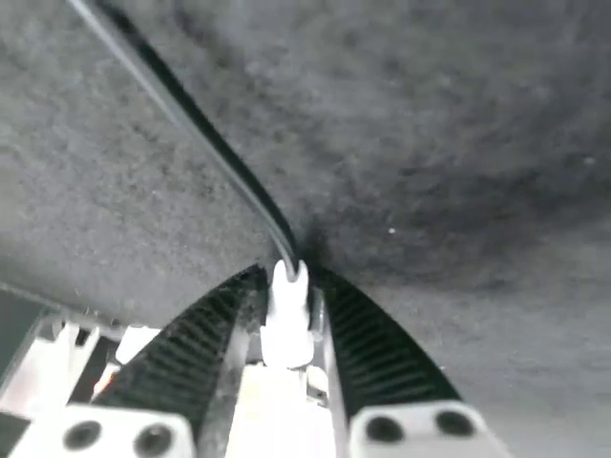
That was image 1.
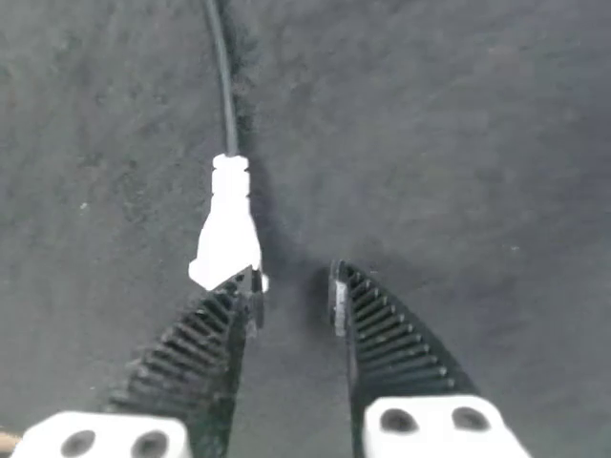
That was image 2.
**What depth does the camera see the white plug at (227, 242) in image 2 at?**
I'd say 12.7 cm.

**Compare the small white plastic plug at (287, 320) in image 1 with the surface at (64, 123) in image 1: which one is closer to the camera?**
Closer: the surface at (64, 123) in image 1

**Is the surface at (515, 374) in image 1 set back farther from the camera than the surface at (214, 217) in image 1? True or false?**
True.

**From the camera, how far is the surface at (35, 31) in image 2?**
The surface at (35, 31) in image 2 sits about 11.0 cm away.

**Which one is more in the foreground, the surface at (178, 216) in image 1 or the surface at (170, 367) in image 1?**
Looks like the surface at (170, 367) in image 1.

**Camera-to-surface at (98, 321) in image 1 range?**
Roughly 22.8 cm from the viewpoint.

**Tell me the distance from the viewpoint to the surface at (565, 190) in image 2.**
Depth: 12.8 cm.

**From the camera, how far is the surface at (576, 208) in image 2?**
It's roughly 13.0 cm from the lens.

